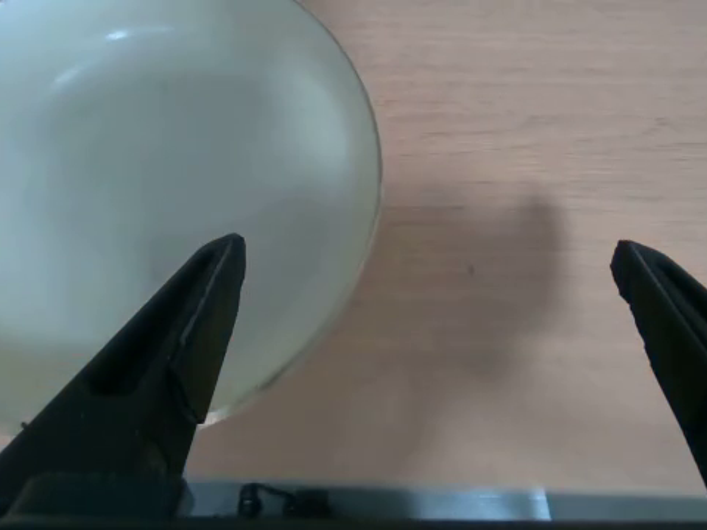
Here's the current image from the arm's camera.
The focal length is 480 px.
- Is the spot at pixel 693,31 less than 13 inches out from the lens? True or false?
- True
- need distance the spot at pixel 693,31 to the spot at pixel 280,415
- 6.7 inches
- What depth would a depth sensor at the camera report for the spot at pixel 594,376?
- 5.2 inches
- need distance the spot at pixel 694,59 to the spot at pixel 581,382
- 4.1 inches
- camera to the spot at pixel 245,474 distance pls
- 5.6 inches
- Can you tell how far the spot at pixel 280,415 is from the camera?
- 5.5 inches
- Please give distance of the spot at pixel 594,376 from the spot at pixel 245,474.
- 4.1 inches
- please estimate depth for the spot at pixel 519,359
- 5.3 inches
